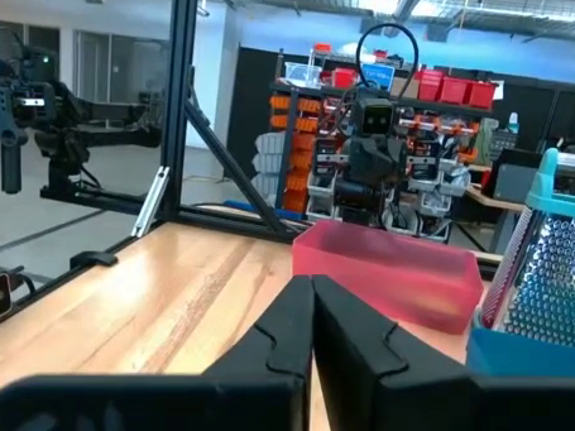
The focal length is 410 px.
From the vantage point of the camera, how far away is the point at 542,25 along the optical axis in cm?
402.9

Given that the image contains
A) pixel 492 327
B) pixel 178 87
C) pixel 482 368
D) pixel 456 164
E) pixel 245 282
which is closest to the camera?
pixel 482 368

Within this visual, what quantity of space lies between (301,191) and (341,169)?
7.146 ft

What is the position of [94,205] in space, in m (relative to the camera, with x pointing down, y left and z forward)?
(-0.021, 0.402, 0.827)

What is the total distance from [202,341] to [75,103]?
56.8 centimetres

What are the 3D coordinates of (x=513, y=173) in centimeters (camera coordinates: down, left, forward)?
(-21.0, -113.8, 210.8)

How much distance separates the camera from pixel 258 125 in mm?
3918

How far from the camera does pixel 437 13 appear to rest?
409.1 cm

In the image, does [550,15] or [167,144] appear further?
[550,15]

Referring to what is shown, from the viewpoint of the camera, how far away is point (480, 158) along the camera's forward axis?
2277 millimetres

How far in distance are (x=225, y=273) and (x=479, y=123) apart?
2019 millimetres

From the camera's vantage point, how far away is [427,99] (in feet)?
7.13

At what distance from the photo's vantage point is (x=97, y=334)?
41.2cm

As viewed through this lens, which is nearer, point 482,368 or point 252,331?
point 252,331

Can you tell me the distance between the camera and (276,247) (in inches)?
29.69

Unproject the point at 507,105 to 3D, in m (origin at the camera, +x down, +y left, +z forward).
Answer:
(-1.047, -2.088, 3.978)

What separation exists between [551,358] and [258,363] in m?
0.47

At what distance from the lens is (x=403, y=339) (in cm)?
6.9

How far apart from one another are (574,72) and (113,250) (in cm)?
488.7

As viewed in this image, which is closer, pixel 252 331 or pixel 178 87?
pixel 252 331

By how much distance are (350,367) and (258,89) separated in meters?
3.99

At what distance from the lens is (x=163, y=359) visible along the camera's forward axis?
39.3 cm

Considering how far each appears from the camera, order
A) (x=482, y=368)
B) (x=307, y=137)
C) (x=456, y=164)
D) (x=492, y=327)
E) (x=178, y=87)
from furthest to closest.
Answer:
(x=307, y=137) > (x=456, y=164) > (x=178, y=87) > (x=492, y=327) > (x=482, y=368)
